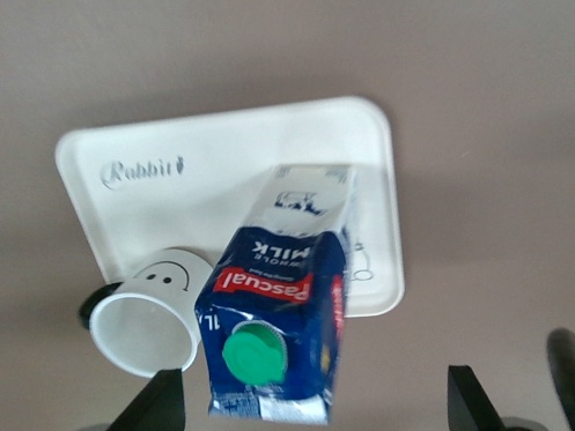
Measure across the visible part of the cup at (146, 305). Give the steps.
True size ≈ 11.5 cm
Endpoints: (135, 375), (156, 253)
Apparent size = √((156 − 135)² + (375 − 253)²) = 124 px
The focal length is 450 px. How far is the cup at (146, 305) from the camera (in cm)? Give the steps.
Depth = focal length × true size / apparent size = 450 × 11.5 / 124 = 41.7 cm
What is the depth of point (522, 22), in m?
0.341
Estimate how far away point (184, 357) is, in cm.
40.9
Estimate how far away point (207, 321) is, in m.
0.242
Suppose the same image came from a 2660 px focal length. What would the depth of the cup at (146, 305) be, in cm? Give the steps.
Depth = focal length × true size / apparent size = 2660 × 11.5 / 124 = 246.7 cm
